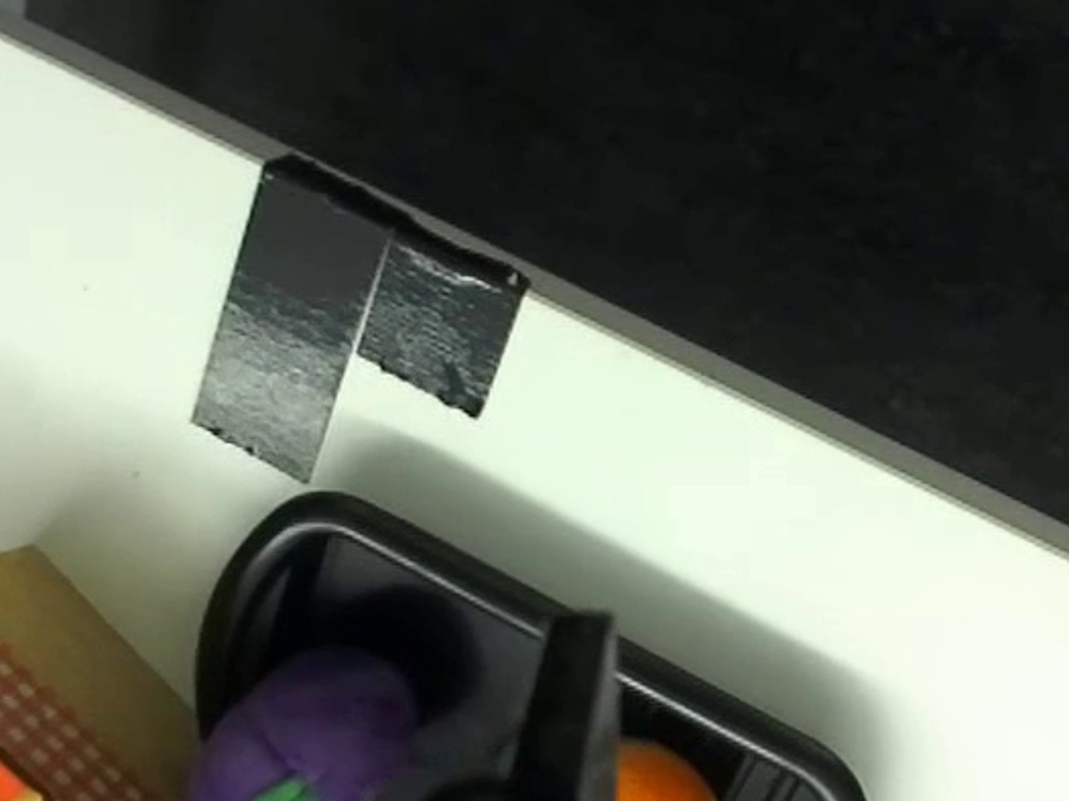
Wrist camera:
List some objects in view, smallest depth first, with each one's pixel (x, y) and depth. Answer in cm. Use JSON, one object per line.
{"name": "black tape piece", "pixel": [442, 318], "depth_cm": 50.8}
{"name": "black tape piece", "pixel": [309, 261], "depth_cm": 51.4}

